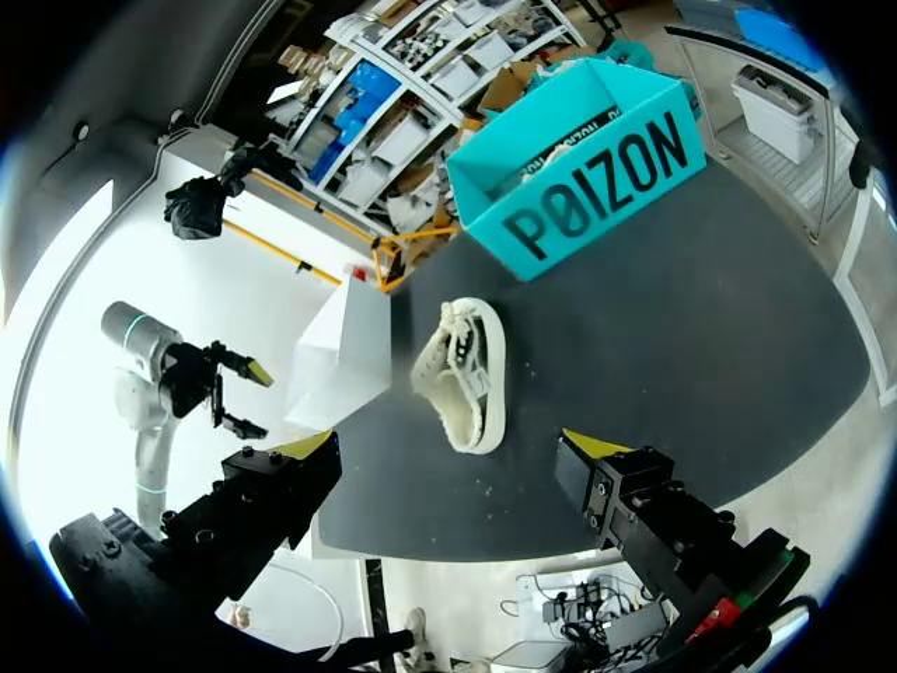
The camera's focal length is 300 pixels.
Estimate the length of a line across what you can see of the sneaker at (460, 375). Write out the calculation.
Real size ≈ 13.9 cm
Edges: (411, 375), (503, 375)
Size in pixels = 503 - 411 = 92 px
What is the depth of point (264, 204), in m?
1.823
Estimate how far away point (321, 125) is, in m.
2.058
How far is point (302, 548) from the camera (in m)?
0.978
